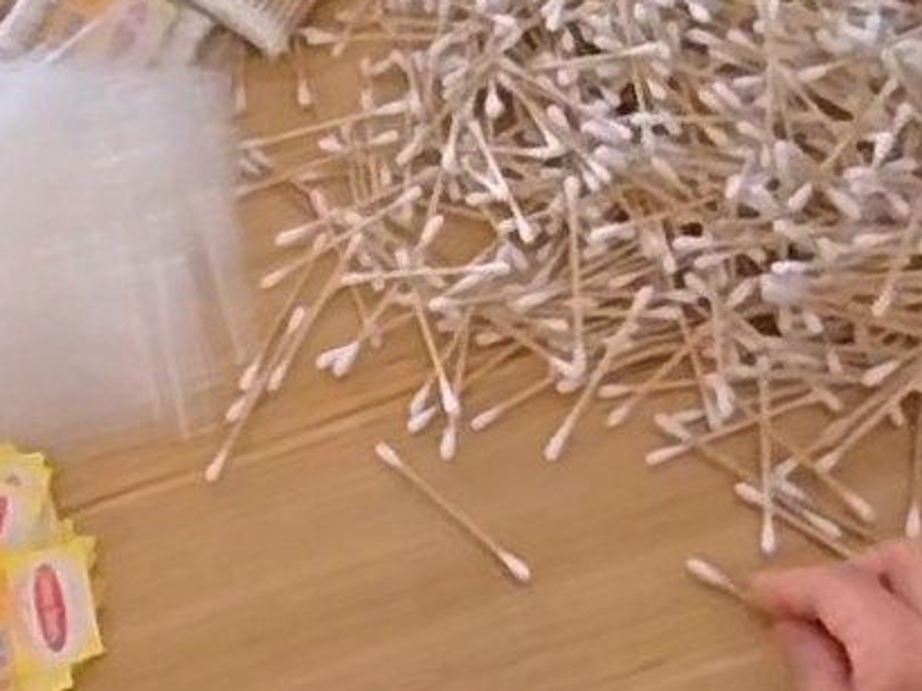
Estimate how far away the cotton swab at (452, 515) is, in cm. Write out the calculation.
Opposite edges: (376, 444), (531, 582)
Actual size ~ 7.3 cm
Size in pixels = sqrt((531 - 376)**2 + (582 - 444)**2) = 208 px
Focal length ~ 1460 px
Depth = focal length * actual size / size in pixels = 1460 * 7.3 / 208 = 51.2 cm
